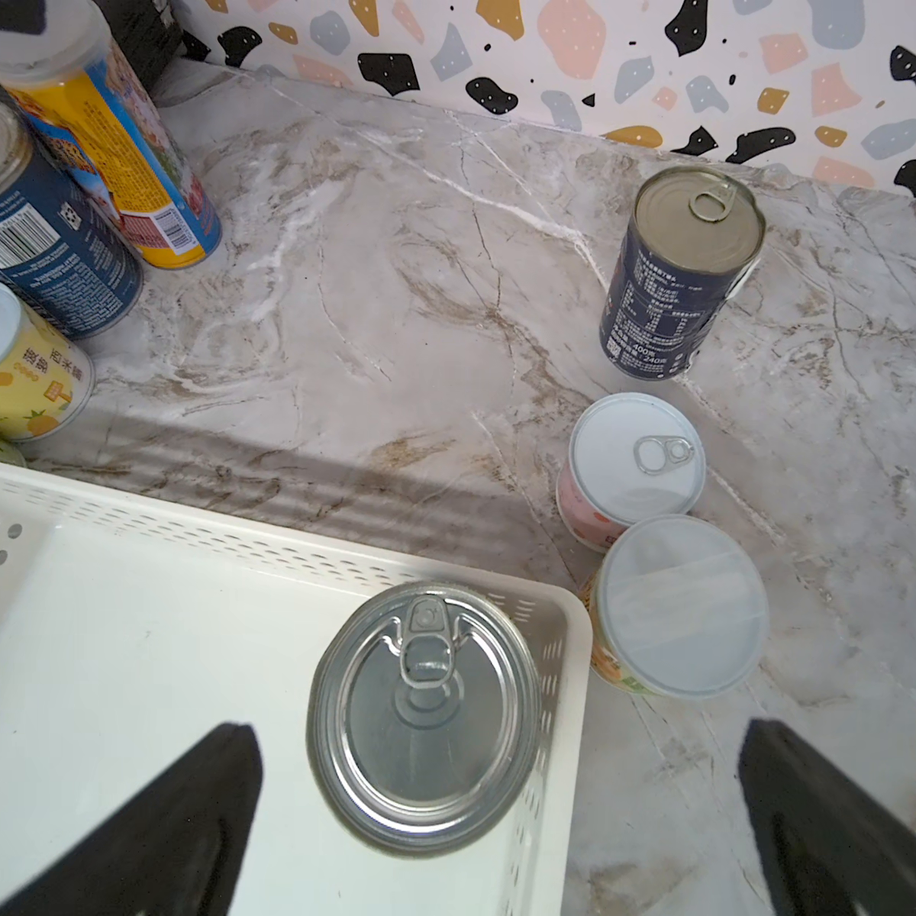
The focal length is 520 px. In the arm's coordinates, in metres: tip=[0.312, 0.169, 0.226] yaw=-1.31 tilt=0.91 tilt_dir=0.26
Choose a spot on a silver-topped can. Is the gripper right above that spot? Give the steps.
Silver-topped can: at (424, 715)
Going straight down, the gripper lands at: (508, 735)
Offset right in the picture ≈ -0.030 m
Offset up in the picture ≈ 0.006 m
Picture right, in the arm's axes = (cos(yaw), sin(yaw)) = (cos(-1.31), sin(-1.31)) = (0.258, -0.966)
Picture up, in the arm's axes = (-sin(yaw), cos(yaw)) = (0.966, 0.258)
Move = offset right * picture right + offset up * picture up = -0.030 * (0.258, -0.966) + 0.006 * (0.966, 0.258) = (-0.002, 0.031) m
New position = tip + move = (0.312, 0.169) + (-0.002, 0.031) = (0.310, 0.200) m
Length of the move = sqrt((-0.002)^2 + 0.031^2) = 0.031 m
Lined up (within 0.02 m)? 0.031 >= 0.02, so no
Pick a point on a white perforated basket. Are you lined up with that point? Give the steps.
White perforated basket: at (19, 673)
Going straight down, the gripper lands at: (508, 735)
Offset right in the picture ≈ -0.272 m
Offset up in the picture ≈ 0.025 m
Picture right, in the arm's axes = (cos(yaw), sin(yaw)) = (cos(-1.31), sin(-1.31)) = (0.258, -0.966)
Picture up, in the arm's axes = (-sin(yaw), cos(yaw)) = (0.966, 0.258)
Move = offset right * picture right + offset up * picture up = -0.272 * (0.258, -0.966) + 0.025 * (0.966, 0.258) = (-0.046, 0.269) m
New position = tip + move = (0.312, 0.169) + (-0.046, 0.269) = (0.266, 0.438) m
Length of the move = sqrt((-0.046)^2 + 0.269^2) = 0.273 m
Lined up (within 0.02 m)? 0.273 >= 0.02, so no
